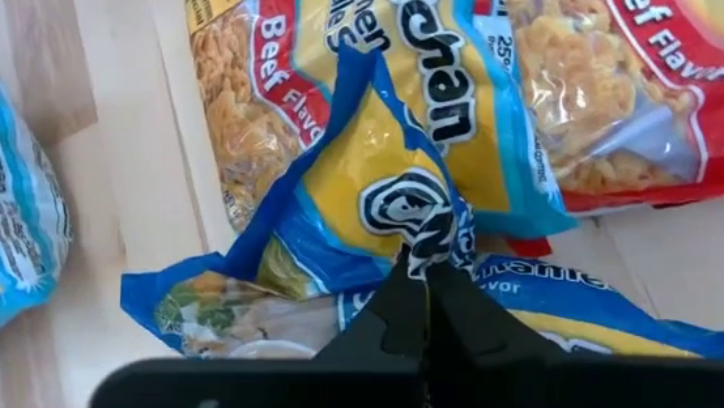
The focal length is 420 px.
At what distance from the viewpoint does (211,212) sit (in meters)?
0.19

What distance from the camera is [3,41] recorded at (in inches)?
9.49

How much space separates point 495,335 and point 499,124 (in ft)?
0.19

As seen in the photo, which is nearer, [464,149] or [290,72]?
[464,149]

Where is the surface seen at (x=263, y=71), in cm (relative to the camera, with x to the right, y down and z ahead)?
(-3.2, -4.3, 13.8)

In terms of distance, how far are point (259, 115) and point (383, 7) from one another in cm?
5.4

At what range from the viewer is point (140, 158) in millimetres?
203

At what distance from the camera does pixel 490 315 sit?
0.232 feet

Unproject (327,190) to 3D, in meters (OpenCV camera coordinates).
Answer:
(-0.009, -0.004, 0.115)

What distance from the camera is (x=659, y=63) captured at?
4.34 inches

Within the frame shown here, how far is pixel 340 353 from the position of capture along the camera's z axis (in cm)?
5.9

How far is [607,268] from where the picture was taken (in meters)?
0.14

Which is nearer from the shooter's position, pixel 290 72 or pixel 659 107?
pixel 659 107

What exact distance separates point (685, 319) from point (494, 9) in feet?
0.37

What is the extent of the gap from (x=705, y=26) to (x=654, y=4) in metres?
0.01

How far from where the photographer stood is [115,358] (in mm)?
197

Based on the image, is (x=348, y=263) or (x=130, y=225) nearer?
(x=348, y=263)
